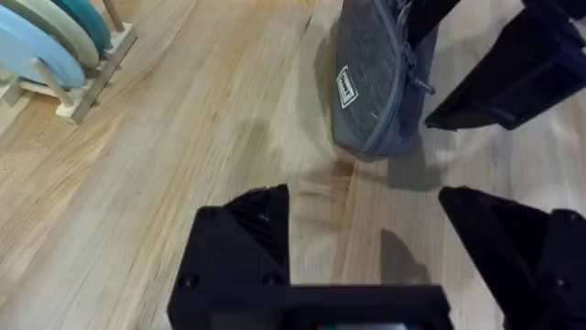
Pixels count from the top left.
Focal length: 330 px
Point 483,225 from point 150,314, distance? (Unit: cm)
23.1
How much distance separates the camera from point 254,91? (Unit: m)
0.353
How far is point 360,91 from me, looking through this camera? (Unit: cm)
30.1
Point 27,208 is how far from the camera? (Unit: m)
0.276
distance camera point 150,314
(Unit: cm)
24.8
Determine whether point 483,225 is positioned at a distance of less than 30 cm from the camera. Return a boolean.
true
